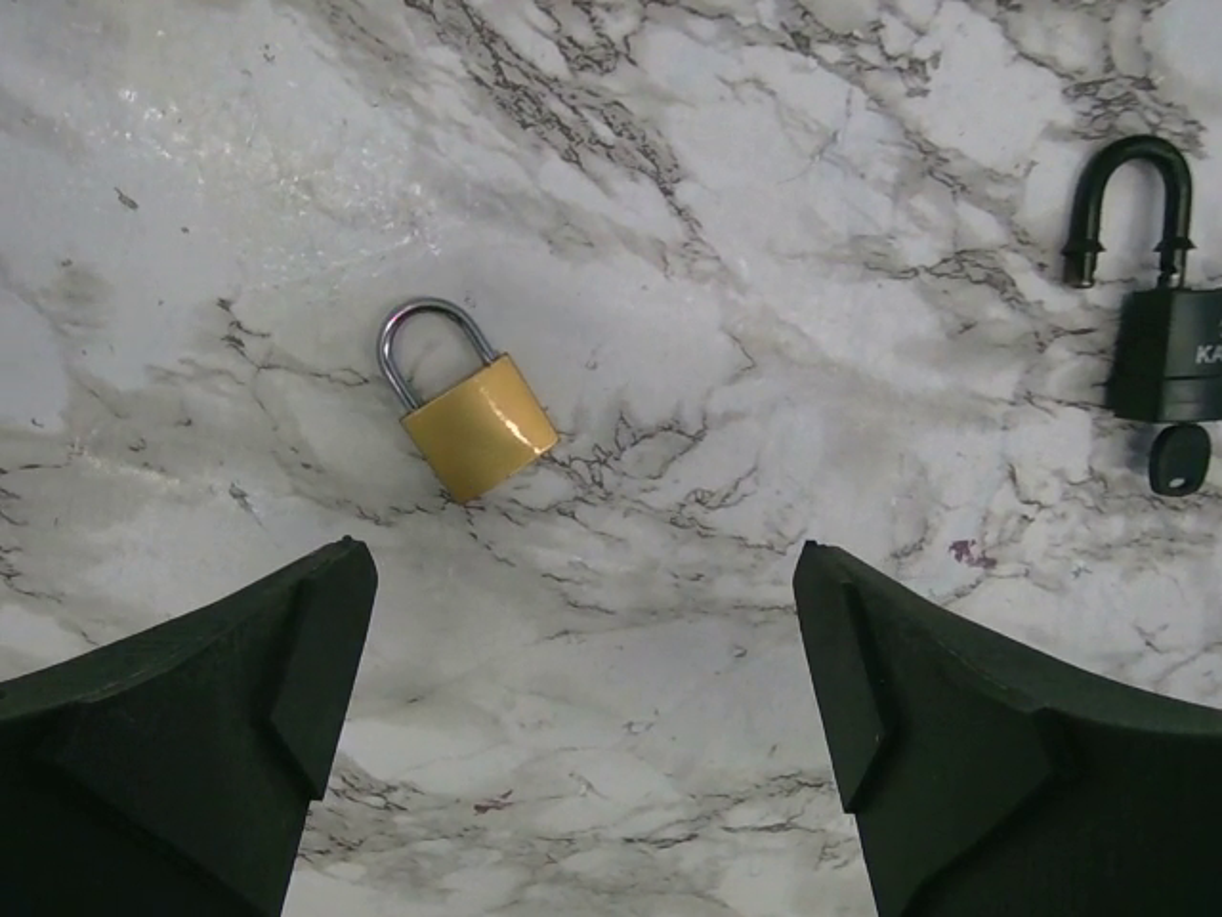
Prompt: Is the brass padlock near x=485, y=428 too wide to fit between gripper fingers opened all the way to 0.07 m? True or false?
Response: false

Prompt: To move the brass padlock near x=485, y=428 onto the spot where the black padlock near x=1165, y=381 is, which way and how far in camera left/right, up/down and forward/back? (in m) A rough figure will do.
Response: 0.23 m right, 0.02 m up, 0.05 m forward

